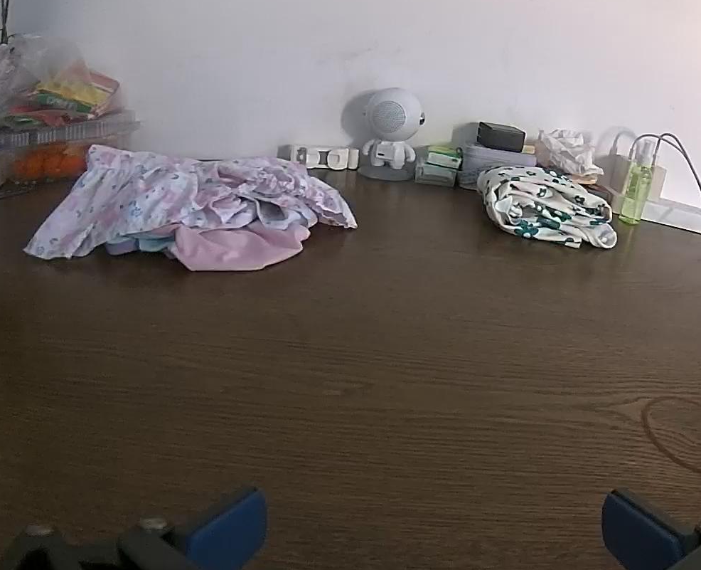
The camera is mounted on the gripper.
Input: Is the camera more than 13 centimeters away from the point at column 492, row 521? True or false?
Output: true
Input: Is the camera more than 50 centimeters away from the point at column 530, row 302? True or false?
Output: false
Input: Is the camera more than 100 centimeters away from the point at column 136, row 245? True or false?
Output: false
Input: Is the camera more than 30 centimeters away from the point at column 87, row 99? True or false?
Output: true
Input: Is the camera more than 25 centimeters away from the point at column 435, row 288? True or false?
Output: true
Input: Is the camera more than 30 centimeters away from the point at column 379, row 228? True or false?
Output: true
